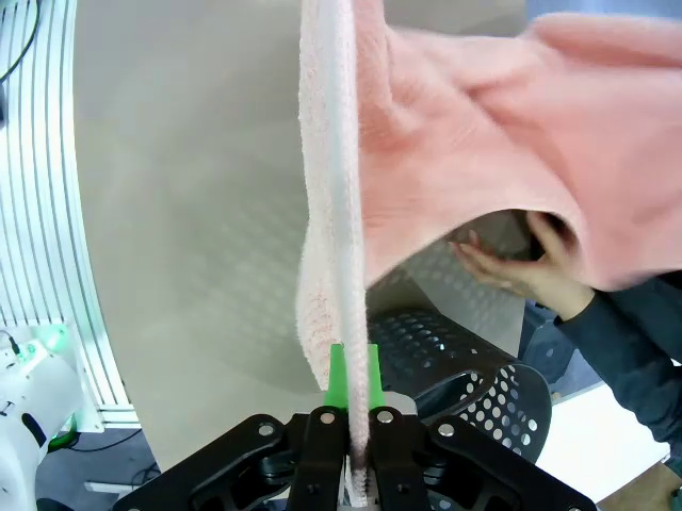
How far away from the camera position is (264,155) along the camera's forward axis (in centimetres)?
41.9

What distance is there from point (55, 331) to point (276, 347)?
1.424ft

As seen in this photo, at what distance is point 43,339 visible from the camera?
1.777ft

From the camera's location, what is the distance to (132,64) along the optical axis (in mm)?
356

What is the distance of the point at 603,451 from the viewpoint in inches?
30.93

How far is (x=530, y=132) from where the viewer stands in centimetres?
39.3

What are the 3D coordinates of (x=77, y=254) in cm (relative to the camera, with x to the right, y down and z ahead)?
(-44.1, -1.3, 53.6)

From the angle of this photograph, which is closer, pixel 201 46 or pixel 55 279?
pixel 201 46

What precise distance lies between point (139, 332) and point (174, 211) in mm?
166

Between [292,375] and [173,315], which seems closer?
[173,315]

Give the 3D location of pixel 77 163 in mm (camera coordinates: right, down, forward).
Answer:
(-315, -118, 373)

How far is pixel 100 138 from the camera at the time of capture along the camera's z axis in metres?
0.37

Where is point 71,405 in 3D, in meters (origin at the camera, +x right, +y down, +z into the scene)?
(-0.494, 0.260, 0.548)

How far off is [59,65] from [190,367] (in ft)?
1.73

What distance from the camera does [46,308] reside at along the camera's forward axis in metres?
0.54

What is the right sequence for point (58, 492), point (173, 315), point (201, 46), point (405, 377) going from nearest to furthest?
point (405, 377)
point (201, 46)
point (173, 315)
point (58, 492)

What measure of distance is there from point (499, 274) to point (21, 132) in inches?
30.25

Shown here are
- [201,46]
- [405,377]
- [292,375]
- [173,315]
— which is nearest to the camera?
[405,377]

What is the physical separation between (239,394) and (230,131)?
339 millimetres

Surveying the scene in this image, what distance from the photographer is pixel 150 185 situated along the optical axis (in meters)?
0.40

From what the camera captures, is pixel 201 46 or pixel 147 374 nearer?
pixel 201 46

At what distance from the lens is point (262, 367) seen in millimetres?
489

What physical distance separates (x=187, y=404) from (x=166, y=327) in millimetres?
120
